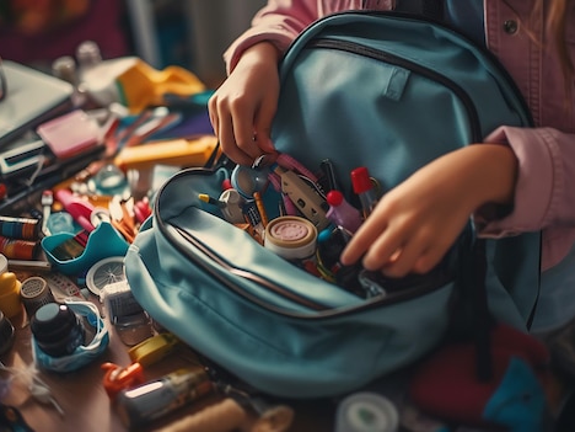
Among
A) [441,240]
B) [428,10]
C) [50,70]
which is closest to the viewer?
[441,240]

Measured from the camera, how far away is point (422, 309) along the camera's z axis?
18.6 inches

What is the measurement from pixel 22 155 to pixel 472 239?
1.78 ft

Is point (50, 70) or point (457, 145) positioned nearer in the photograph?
point (457, 145)

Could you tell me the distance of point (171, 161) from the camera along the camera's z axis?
769mm

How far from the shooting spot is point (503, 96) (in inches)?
20.9

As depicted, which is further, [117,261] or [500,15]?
[117,261]

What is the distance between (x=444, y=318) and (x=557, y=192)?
0.13 m

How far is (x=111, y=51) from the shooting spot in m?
1.51

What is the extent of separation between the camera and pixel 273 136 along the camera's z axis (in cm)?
64

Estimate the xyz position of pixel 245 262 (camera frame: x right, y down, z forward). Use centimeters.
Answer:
(-3, 4, 52)

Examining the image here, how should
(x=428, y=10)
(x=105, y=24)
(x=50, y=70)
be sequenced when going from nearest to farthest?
(x=428, y=10)
(x=50, y=70)
(x=105, y=24)

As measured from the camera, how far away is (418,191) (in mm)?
473

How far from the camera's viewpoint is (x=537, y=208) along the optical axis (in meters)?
0.48

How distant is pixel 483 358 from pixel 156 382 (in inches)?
9.9

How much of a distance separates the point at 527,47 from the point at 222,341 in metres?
0.34

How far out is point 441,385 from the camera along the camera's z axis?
18.6 inches

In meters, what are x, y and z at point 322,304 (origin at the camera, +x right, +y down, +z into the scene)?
(0.03, 0.07, 0.48)

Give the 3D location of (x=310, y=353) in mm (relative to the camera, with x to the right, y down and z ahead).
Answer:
(17, 103, 487)

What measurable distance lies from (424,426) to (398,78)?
0.91 ft

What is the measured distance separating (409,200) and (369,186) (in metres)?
0.07

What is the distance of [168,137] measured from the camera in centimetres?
84

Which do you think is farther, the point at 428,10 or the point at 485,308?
the point at 428,10
